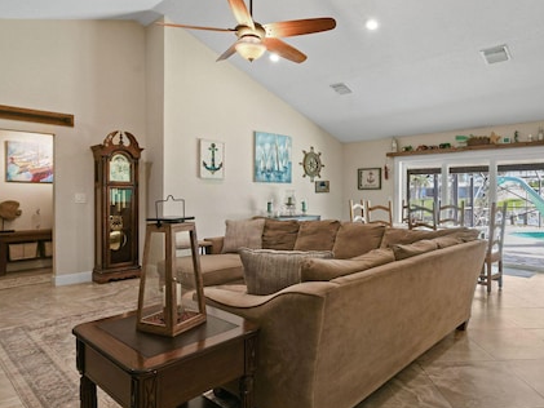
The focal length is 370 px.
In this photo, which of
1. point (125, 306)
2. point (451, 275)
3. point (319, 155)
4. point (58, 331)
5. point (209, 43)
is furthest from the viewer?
point (319, 155)

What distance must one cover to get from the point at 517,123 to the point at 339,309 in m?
5.74

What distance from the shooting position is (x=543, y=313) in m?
3.52

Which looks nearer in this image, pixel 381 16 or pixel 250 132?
pixel 381 16

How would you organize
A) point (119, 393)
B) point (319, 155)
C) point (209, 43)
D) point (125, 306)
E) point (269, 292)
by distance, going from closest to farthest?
point (119, 393) → point (269, 292) → point (125, 306) → point (209, 43) → point (319, 155)

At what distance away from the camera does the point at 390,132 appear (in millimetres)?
7062

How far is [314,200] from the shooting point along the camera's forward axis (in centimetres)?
751

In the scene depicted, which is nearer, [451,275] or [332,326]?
[332,326]

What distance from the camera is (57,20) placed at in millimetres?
5125

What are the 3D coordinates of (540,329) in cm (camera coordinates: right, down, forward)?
(239, 112, 309)

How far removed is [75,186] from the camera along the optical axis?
5340 millimetres

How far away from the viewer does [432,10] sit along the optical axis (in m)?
3.89

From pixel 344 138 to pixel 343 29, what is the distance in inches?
137

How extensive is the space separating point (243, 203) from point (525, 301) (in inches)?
164

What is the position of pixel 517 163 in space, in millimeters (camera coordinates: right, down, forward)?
(4071, -673, 5780)

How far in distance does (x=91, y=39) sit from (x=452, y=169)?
6.16m

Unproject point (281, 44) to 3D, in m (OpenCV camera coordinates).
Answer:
(0.09, -1.39, 3.25)

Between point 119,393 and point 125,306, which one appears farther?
point 125,306

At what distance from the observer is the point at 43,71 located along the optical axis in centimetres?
507

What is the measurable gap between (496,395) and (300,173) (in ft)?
17.9

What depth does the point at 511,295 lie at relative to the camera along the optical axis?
13.8 ft

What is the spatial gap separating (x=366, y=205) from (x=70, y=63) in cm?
472

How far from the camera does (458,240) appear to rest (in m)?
2.88
